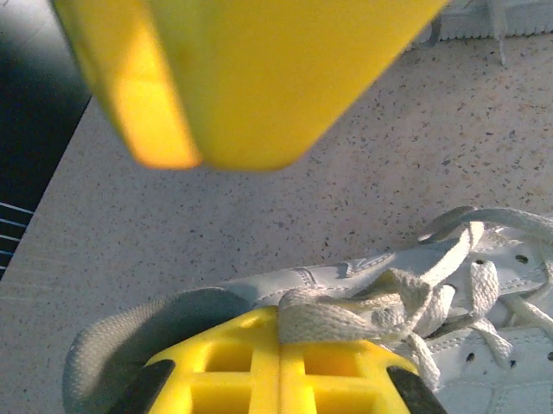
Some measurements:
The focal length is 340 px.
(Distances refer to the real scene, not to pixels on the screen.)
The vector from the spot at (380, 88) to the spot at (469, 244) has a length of 163 mm.
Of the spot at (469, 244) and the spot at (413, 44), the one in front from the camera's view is the spot at (469, 244).
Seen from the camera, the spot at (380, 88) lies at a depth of 249 mm.
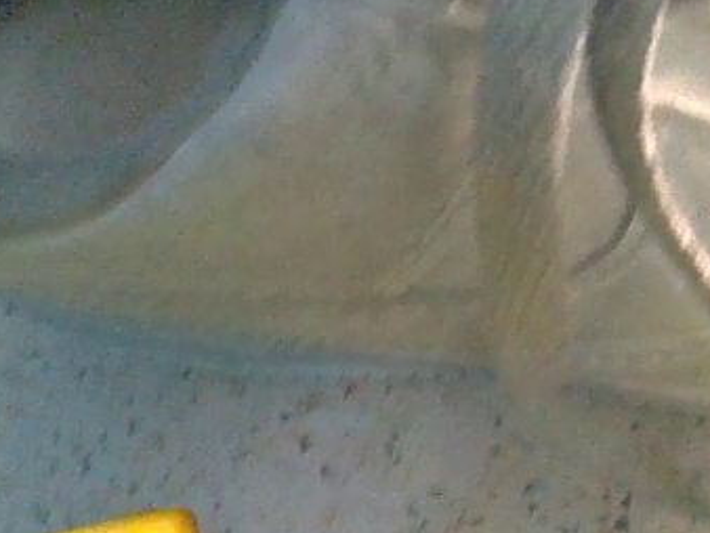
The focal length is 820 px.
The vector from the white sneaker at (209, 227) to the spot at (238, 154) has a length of 10 mm.
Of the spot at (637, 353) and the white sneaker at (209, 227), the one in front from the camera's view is the white sneaker at (209, 227).
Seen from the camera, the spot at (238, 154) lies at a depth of 78 mm.
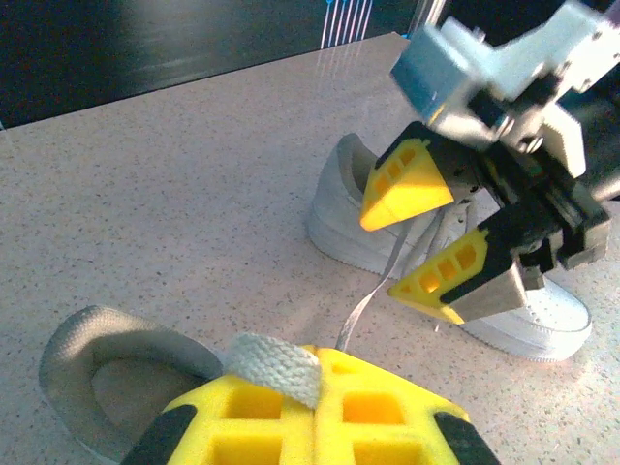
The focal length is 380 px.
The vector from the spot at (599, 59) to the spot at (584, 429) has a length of 327 mm.
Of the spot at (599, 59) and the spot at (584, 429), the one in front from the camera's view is the spot at (599, 59).
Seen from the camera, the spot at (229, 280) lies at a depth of 349 mm.
